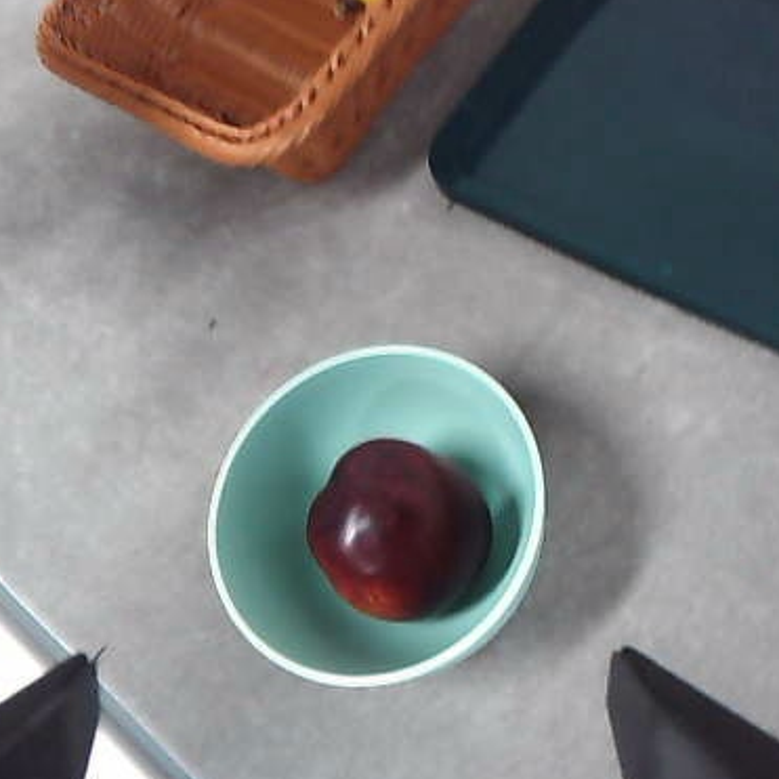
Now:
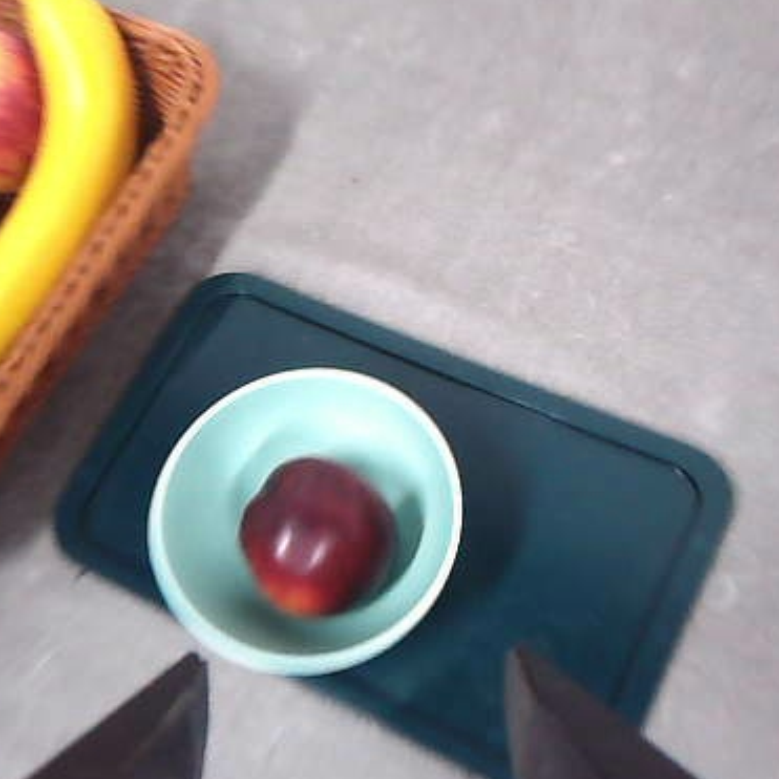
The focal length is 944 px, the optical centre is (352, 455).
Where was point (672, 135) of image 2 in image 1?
out of view
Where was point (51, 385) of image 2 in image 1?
[438, 27]
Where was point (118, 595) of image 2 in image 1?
[488, 223]
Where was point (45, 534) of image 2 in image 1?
[418, 169]
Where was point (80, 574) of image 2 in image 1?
[451, 204]
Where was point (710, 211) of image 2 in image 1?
out of view
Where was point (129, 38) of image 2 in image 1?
out of view
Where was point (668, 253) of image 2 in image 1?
out of view
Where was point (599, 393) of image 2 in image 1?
out of view
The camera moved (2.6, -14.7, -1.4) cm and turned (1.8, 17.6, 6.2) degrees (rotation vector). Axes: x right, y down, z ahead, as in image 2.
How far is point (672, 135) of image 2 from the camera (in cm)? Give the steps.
Match in image 1: out of view, so can't triangulate
Depth by eye ≈ 46.8 cm
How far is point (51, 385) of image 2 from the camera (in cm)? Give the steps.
Match in image 1: (438, 27)
Lens distortion: small
Without the rotation = (438, 27) rotated by (-1.8, -17.6, -6.2) degrees = (99, 60)
Parallax in y = 60 − 385 = -325 px
Pixels from centre = 60 − 455 = -395 px
Depth = (focal length × move down − pixels from centre × move ahead) / parallax = (944 × (-14.7) − (-395) × (-1.4)) / (-325) = (-13876.8 − 553) / (-325) = -14429.8 / (-325) = 44.4 cm
